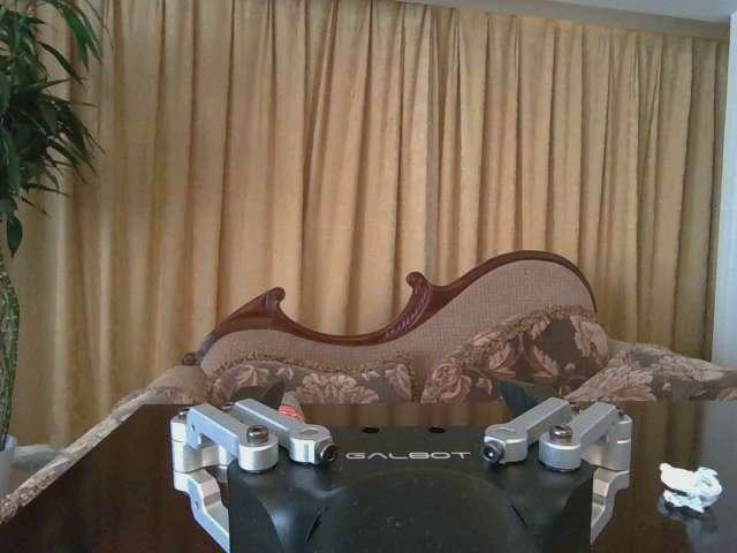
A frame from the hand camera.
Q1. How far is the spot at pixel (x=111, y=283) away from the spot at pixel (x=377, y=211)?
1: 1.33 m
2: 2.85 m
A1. 1

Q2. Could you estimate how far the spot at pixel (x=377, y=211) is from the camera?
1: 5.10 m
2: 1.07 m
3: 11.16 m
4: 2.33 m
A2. 4

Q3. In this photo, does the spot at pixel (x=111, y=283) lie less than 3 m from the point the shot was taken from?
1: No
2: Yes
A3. 2

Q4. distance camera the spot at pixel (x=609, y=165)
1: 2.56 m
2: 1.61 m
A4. 1

